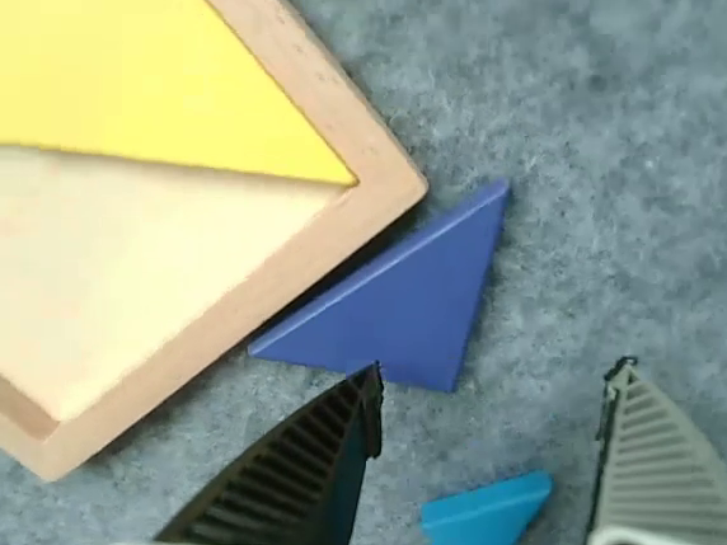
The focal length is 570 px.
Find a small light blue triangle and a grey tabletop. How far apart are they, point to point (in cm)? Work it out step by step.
Small light blue triangle: pixel (483, 529), depth ≈ 14.4 cm
Grey tabletop: pixel (661, 146), depth ≈ 11.2 cm
Gap across the image ≈ 9.2 cm
Depth gap = 14.4 - 11.2 = 3.2 cm
Total distance = sqrt(gap across the image^2 + depth gap^2) = sqrt(9.2^2 + 3.2^2) = 9.7 cm
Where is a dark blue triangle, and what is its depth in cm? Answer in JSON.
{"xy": [400, 313], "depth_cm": 12.1}
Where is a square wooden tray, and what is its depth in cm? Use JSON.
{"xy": [388, 184], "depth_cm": 10.9}
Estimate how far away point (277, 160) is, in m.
0.106
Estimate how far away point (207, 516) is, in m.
0.085
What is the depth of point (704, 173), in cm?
11.4
